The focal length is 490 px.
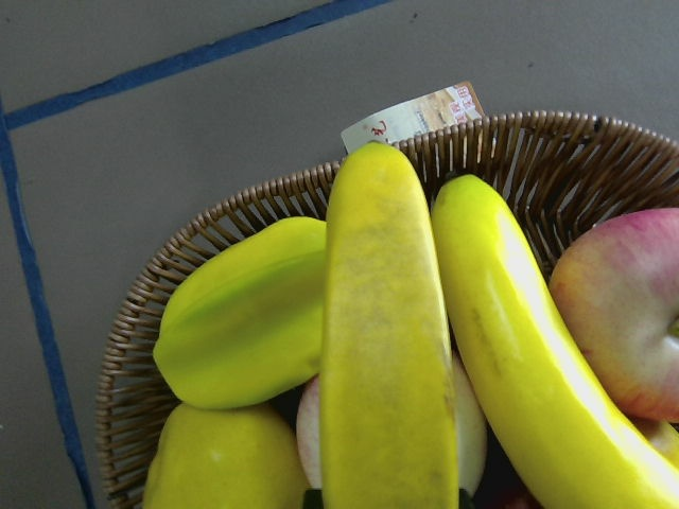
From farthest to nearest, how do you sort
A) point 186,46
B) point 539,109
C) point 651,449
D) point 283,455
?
point 186,46 > point 539,109 > point 283,455 > point 651,449

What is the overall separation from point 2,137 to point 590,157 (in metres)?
0.314

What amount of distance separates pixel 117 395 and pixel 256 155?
0.138 m

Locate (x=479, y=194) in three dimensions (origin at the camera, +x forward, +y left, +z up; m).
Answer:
(0.205, -0.058, 0.024)

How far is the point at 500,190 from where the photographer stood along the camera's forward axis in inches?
9.18

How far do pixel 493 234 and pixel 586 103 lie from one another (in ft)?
0.363

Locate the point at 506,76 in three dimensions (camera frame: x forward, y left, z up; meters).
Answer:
(0.252, -0.085, 0.091)

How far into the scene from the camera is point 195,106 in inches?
10.65

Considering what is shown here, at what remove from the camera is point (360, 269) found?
0.121 m

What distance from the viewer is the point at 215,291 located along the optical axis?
0.191 m

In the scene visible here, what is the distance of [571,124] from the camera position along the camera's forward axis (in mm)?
206

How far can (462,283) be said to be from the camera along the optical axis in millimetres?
185

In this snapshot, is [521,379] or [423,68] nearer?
[521,379]

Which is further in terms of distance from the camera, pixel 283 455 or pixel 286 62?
pixel 286 62

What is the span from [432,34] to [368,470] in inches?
8.85

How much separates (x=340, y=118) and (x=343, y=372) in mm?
178

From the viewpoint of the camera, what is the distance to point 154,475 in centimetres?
20.2

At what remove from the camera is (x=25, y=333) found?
28.0cm

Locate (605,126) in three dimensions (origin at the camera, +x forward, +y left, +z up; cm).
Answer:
(20.3, -10.9, 5.2)

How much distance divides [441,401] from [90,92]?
0.265 metres

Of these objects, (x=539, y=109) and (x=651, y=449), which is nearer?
(x=651, y=449)

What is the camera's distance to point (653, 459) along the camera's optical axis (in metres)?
0.155

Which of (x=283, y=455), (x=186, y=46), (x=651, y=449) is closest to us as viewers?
(x=651, y=449)
